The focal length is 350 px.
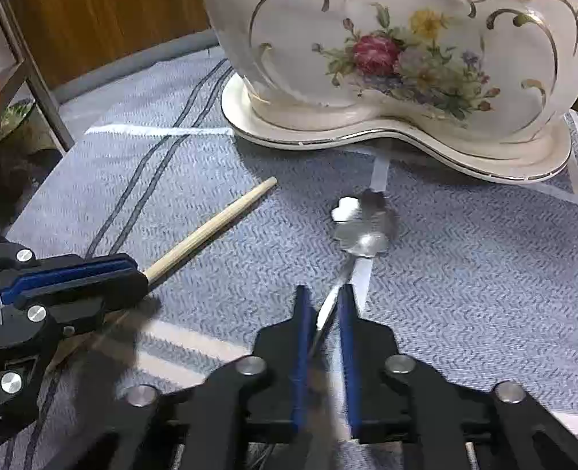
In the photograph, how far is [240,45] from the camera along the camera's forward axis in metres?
0.124

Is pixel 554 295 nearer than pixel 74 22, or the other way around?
pixel 554 295

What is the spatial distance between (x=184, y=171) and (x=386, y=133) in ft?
0.349

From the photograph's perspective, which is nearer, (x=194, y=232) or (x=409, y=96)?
(x=409, y=96)

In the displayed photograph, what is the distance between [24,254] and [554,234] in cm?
23.0

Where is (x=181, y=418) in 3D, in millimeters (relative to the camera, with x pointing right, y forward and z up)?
(-25, 71, -42)

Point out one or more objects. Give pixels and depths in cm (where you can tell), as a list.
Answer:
- metal spoon [362,230]: 14.1 cm
- metal rack [10,26]
- chopstick [216,227]: 15.7 cm
- holder [382,8]: 9.7 cm

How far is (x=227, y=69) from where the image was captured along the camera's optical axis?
0.775ft

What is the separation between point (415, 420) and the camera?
0.207 ft

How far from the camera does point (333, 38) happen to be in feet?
0.359

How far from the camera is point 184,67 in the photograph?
0.251 meters

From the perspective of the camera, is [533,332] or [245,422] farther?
[533,332]

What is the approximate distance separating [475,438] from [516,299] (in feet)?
0.256

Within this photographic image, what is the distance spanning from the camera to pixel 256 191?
0.167m

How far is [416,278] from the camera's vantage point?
132mm

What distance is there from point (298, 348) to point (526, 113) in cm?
11.2

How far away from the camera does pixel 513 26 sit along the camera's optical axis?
0.078 metres

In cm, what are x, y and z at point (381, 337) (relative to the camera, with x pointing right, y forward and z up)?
(2.6, 9.4, -2.9)
